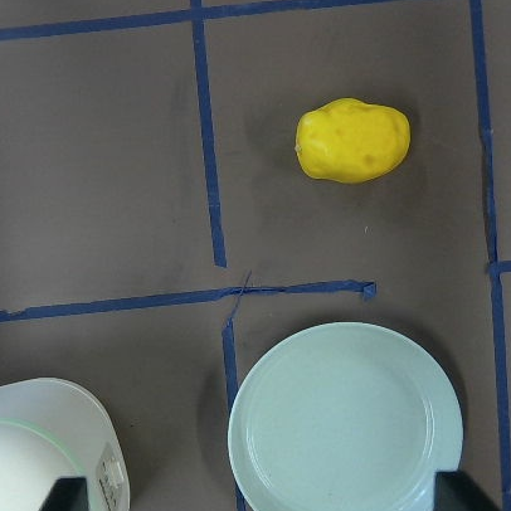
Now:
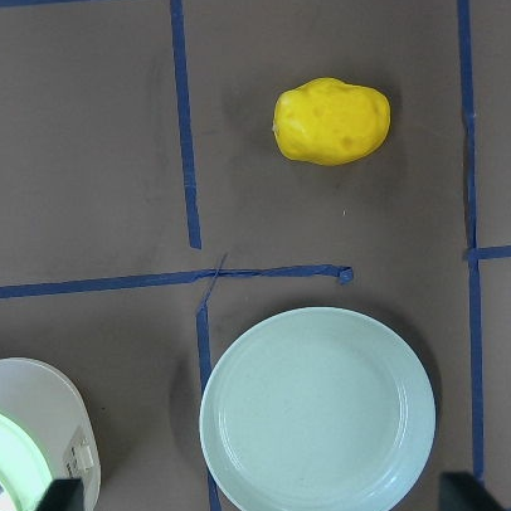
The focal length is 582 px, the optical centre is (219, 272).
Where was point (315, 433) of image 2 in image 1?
[342, 448]
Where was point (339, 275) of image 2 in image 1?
[362, 290]
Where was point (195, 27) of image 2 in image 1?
[217, 52]
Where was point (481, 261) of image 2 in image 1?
[502, 273]
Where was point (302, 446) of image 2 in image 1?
[330, 461]
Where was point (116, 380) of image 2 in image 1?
[144, 398]
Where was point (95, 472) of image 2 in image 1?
[124, 489]
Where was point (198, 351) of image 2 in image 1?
[224, 368]
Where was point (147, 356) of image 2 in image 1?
[175, 374]
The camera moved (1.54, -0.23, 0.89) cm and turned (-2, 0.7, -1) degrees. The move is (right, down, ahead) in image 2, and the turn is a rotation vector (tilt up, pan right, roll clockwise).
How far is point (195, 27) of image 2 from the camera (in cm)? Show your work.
Match in image 1: (217, 52)
Lens distortion: small
Corrected for the turn = (217, 52) rotated by (2, -0.7, 1) degrees = (214, 28)
Shift in x = 214 - 195 = 19 px
Pixels from centre = 214 - 219 = -5 px
Depth = (focal length * move right - pixels from centre * move ahead) / shift = (582 * 1.54 - (-5) * 0.89) / 19 = (896.28 - (-4.45)) / 19 = 900.73 / 19 = 47.4 cm
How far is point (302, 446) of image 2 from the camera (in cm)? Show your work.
Match in image 1: (330, 461)
Lens distortion: small
Corrected for the turn = (330, 461) rotated by (2, -0.7, 1) degrees = (318, 440)
Shift in x = 318 - 302 = 16 px
Pixels from centre = 318 - 219 = 99 px
Depth = (focal length * move right - pixels from centre * move ahead) / shift = (582 * 1.54 - 99 * 0.89) / 16 = (896.28 - 88.11) / 16 = 808.17 / 16 = 50.5 cm
